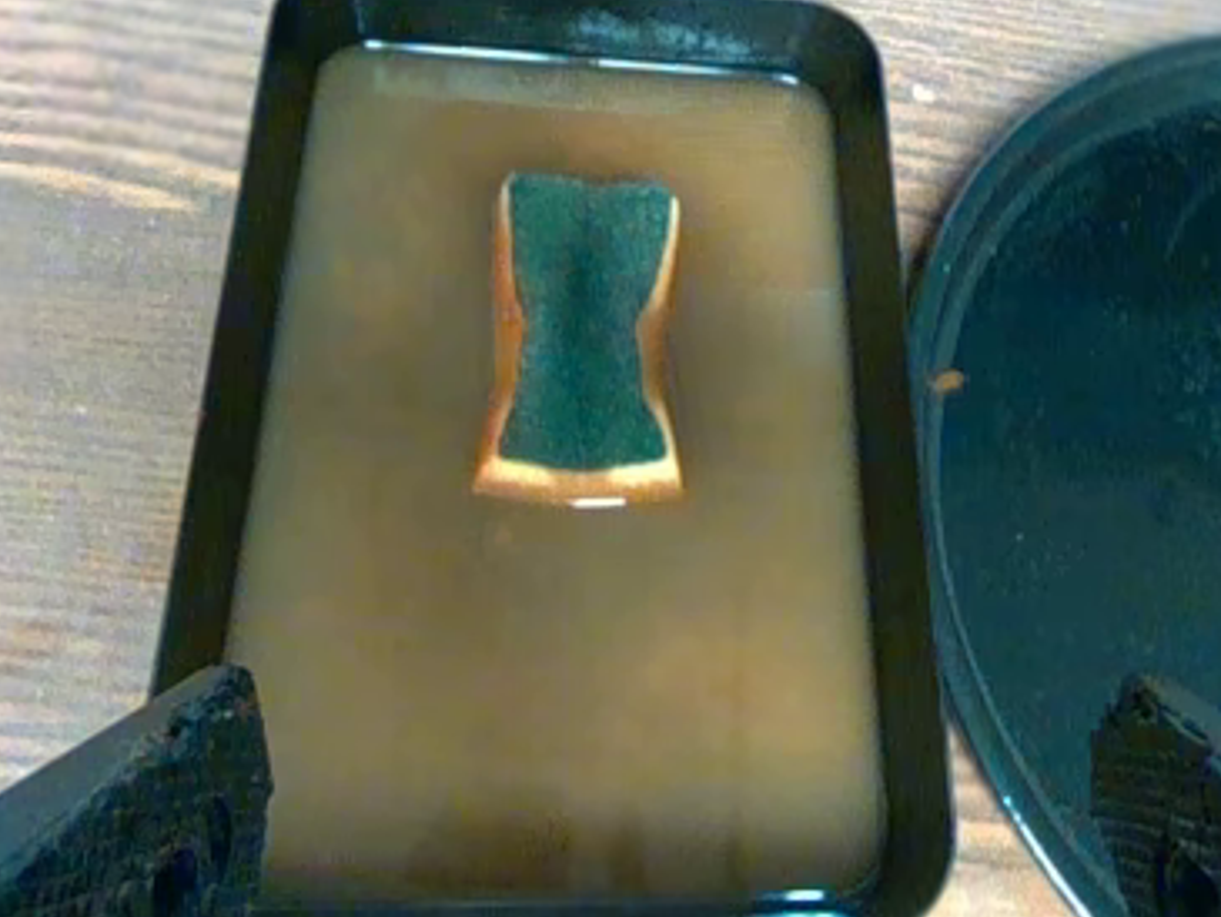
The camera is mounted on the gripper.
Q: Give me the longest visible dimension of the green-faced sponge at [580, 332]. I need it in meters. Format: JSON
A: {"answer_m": 0.094}
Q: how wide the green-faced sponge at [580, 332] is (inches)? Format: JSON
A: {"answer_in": 1.8}
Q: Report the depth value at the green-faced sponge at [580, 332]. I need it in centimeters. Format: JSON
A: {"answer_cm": 30.1}
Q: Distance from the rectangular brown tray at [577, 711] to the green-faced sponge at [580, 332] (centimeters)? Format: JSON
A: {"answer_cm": 10.1}
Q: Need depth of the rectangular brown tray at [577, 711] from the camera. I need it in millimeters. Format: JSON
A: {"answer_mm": 287}
